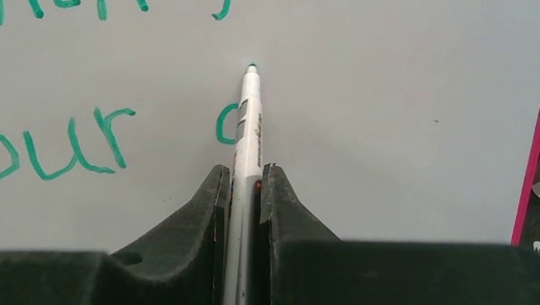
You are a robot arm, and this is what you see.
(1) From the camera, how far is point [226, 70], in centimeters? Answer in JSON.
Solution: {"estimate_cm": 20.3}
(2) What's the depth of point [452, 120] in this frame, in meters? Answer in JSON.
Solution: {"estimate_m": 0.238}
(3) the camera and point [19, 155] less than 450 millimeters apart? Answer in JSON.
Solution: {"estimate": true}
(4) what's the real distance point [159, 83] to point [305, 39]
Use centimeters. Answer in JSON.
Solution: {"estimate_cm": 6.9}
